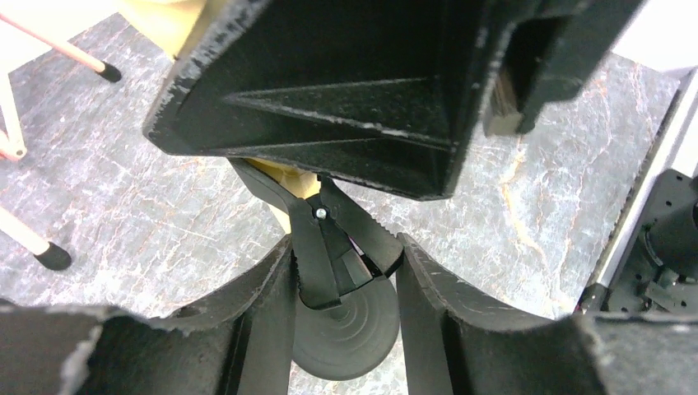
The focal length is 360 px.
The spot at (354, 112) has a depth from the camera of 6.8 cm.
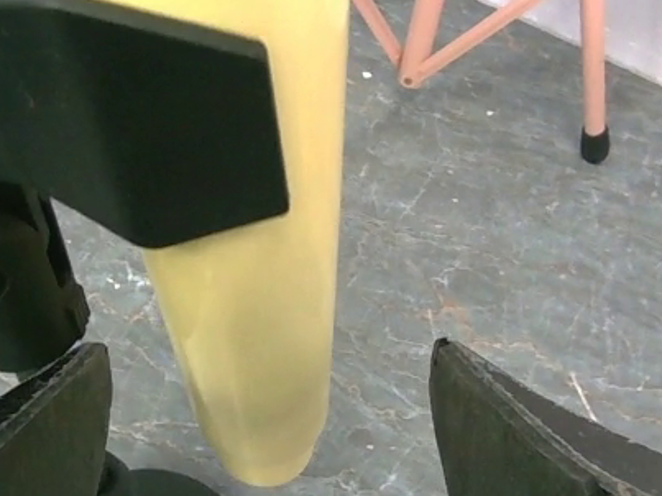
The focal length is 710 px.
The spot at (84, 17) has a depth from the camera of 7.2 cm.
